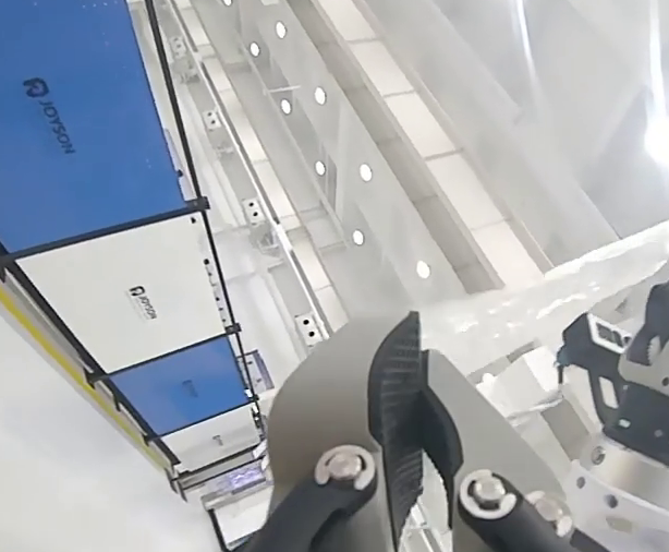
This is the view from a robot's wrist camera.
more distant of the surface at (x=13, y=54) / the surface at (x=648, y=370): The surface at (x=13, y=54)
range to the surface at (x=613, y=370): 35 centimeters
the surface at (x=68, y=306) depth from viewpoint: 332 centimeters
